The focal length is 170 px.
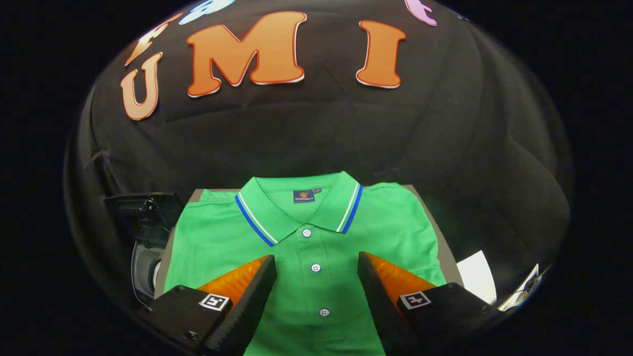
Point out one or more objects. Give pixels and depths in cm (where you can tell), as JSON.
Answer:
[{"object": "counter", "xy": [447, 259], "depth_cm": 19.0}, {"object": "washing machine", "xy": [146, 246]}, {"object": "folded green polo shirt", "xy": [305, 246]}]

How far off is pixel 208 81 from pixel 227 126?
0.223 m

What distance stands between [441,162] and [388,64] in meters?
0.611

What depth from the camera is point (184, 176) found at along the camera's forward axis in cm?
64.4

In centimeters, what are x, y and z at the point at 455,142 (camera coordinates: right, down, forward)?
(71.4, -22.3, 66.3)

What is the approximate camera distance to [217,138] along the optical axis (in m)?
0.571

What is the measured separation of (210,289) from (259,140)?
601 millimetres

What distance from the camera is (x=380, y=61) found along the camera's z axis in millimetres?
433

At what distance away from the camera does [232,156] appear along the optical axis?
0.626 meters

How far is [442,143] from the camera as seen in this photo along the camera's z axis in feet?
2.178

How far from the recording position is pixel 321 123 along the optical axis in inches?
23.11

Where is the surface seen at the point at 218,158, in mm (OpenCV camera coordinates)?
(-399, -93, 623)

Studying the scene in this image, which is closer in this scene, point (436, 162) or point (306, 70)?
point (306, 70)

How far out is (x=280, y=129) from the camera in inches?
23.04

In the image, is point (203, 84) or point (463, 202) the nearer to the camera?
point (203, 84)

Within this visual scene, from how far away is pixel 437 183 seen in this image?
0.825 meters

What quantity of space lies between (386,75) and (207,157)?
77.1 cm

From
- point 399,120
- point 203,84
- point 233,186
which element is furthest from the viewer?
point 233,186
